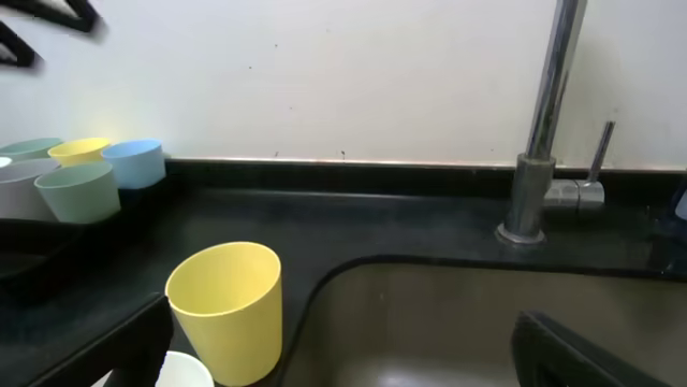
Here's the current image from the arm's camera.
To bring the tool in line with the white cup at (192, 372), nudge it left.
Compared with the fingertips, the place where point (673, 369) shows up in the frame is lower.
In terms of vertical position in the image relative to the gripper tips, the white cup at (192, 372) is further down.
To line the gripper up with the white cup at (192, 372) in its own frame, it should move 11cm to the left and 16cm down.
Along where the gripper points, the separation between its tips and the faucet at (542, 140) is 28cm.
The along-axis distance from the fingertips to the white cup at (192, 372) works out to 9cm.
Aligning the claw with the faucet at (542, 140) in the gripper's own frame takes 20cm to the right and 5cm down.
